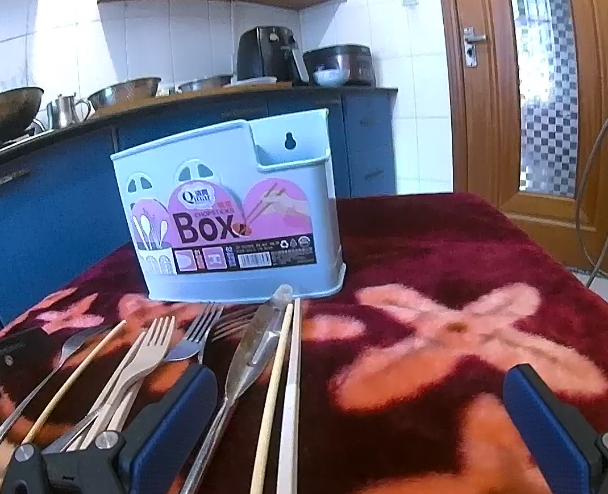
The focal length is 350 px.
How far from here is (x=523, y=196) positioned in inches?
50.45

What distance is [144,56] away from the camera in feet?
3.630

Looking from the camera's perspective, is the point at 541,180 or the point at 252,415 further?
the point at 541,180

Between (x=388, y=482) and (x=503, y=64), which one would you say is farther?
(x=503, y=64)

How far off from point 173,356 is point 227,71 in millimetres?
1503

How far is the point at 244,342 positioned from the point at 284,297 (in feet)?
0.186

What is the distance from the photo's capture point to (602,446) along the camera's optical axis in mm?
48

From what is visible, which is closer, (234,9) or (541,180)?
(541,180)

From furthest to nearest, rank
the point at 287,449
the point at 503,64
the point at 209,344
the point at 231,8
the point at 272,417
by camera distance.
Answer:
the point at 231,8
the point at 503,64
the point at 209,344
the point at 272,417
the point at 287,449

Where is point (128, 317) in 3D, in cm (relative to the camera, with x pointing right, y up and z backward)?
(-15.7, -5.9, -27.7)

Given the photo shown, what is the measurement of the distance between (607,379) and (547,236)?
4.752 feet

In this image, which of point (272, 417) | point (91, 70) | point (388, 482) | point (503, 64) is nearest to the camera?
point (388, 482)

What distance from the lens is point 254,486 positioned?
0.371ft

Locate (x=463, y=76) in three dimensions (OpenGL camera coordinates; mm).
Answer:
(655, 749, -1256)

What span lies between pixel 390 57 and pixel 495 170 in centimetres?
72.5

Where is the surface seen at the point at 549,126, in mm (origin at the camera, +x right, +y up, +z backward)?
(975, 519, -1101)

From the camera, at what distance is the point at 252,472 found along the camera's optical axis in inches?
4.84

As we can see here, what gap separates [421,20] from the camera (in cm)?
127.4

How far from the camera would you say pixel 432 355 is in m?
0.173

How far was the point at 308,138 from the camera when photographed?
289 millimetres

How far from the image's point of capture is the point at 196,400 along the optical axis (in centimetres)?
9.6

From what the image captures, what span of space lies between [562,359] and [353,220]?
1.072ft

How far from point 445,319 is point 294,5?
6.169 feet
